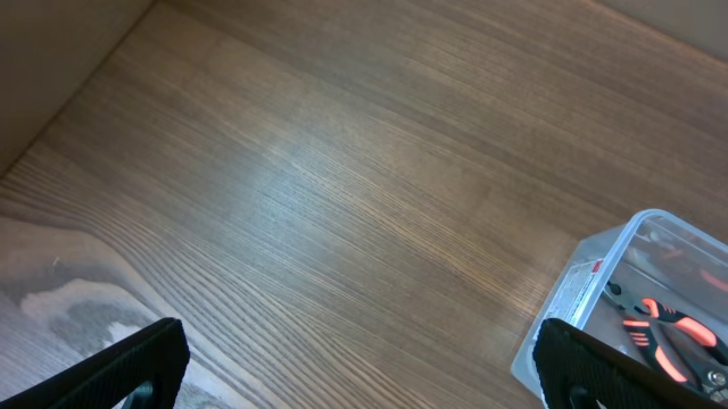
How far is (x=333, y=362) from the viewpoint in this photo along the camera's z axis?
14.27 inches

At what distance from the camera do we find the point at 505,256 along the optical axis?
0.384 metres

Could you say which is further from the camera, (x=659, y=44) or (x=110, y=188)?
(x=659, y=44)

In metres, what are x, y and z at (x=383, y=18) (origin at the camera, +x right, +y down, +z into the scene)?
(0.024, -0.231, 0.454)

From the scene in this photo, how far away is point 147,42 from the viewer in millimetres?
451

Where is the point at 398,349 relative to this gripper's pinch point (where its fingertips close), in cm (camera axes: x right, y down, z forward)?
(3.5, 10.9, 26.9)

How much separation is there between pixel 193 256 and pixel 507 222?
335 millimetres

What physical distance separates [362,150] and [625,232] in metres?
0.256

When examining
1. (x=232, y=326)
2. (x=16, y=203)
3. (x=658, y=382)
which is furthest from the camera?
(x=16, y=203)

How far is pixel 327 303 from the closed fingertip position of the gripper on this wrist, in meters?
0.290

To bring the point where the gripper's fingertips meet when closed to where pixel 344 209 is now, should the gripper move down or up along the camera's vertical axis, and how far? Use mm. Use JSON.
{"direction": "up", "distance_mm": 29}

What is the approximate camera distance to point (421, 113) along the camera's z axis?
0.423 meters

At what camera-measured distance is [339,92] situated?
430 mm

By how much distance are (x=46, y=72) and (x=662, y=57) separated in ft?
2.307

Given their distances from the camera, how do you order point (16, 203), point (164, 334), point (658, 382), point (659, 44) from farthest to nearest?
point (659, 44) > point (16, 203) > point (164, 334) > point (658, 382)

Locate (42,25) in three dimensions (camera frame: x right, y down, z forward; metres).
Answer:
(-0.328, -0.184, 0.373)

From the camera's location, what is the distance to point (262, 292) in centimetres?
37.9

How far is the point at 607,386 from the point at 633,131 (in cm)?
44.8

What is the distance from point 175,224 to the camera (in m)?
0.397

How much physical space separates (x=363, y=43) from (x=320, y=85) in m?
0.076

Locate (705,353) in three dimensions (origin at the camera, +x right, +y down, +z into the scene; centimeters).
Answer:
(33.3, 14.5, 35.7)

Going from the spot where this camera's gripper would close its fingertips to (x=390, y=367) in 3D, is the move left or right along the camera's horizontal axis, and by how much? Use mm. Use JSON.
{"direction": "right", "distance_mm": 27}

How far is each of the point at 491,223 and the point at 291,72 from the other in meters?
0.288

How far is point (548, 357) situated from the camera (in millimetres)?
89

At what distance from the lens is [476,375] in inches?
14.08

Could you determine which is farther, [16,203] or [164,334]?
[16,203]

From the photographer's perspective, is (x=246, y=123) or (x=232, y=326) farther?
(x=246, y=123)
